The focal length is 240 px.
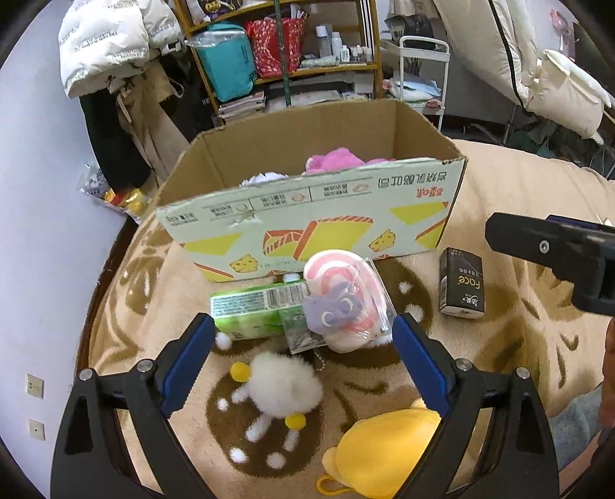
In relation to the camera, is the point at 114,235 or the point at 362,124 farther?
the point at 114,235

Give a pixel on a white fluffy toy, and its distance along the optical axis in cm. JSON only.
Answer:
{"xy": [284, 388], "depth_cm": 14.4}

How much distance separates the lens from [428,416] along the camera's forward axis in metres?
0.11

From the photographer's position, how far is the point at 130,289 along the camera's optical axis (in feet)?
0.90

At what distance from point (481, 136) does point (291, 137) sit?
49.88 inches

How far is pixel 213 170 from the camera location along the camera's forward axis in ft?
0.90

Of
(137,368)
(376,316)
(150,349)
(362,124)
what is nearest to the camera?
(137,368)

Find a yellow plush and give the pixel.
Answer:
[384, 456]

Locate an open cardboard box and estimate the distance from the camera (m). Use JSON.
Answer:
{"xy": [307, 214], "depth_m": 0.168}

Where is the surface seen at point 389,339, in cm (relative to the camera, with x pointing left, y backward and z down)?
(-7.6, -19.0, 7.9)

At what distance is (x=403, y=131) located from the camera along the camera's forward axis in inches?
9.18

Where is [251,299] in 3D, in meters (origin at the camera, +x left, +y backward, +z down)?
(0.038, -0.168, 0.036)

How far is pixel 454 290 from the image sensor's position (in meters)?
0.18

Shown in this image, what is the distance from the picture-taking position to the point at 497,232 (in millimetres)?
84

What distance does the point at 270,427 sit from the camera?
160 millimetres

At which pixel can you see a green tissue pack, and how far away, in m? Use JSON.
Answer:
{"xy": [250, 307], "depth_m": 0.165}

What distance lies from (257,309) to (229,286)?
8.6 cm

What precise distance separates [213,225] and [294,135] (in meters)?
0.15

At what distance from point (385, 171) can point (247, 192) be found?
0.09m

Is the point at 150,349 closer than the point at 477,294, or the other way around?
the point at 477,294

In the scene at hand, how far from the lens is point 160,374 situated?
0.06m
